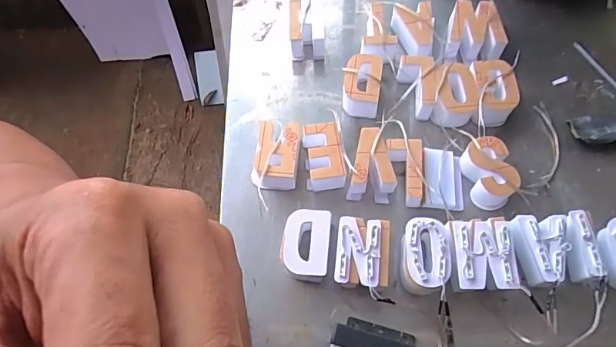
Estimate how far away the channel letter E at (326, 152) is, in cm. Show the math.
Edge pixels: (320, 122), (327, 190)
Actual span ≈ 9.4 cm
Span in pixels = √((327 - 320)² + (190 - 122)²) = 68 px
Focal length ≈ 440 px
Depth = focal length · actual span / span in pixels = 440 · 9.4 / 68 = 60.8 cm
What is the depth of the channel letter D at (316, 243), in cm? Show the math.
Edge pixels: (305, 209), (305, 280)
Actual span ≈ 9.1 cm
Span in pixels = 280 - 209 = 71 px
Depth = focal length · actual span / span in pixels = 440 · 9.1 / 71 = 56.4 cm
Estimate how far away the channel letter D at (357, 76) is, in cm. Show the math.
Edge pixels: (365, 53), (357, 117)
Actual span ≈ 9.6 cm
Span in pixels = √((365 - 357)² + (117 - 53)²) = 64 px
Depth = focal length · actual span / span in pixels = 440 · 9.6 / 64 = 66.0 cm
